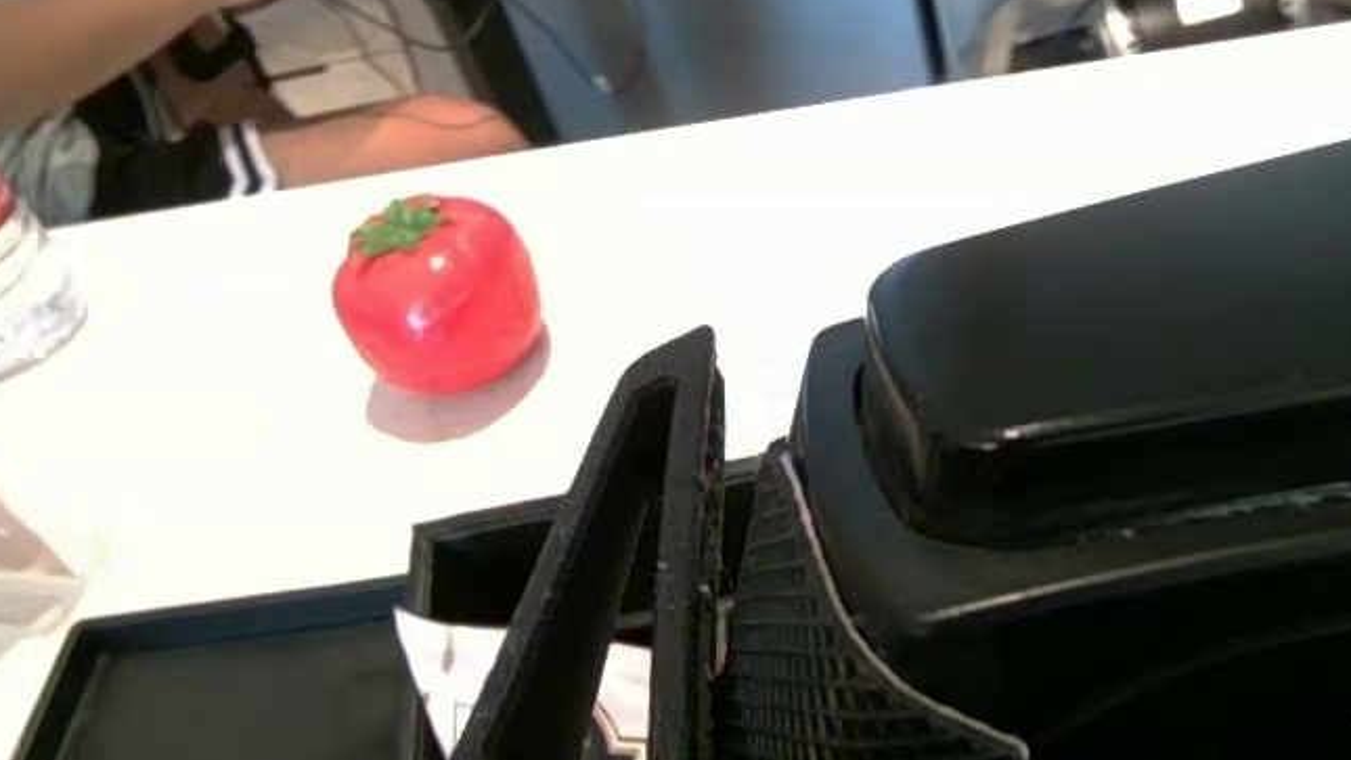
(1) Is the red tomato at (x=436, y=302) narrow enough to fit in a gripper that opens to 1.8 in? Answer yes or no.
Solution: No
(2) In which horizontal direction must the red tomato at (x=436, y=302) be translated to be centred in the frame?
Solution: Right
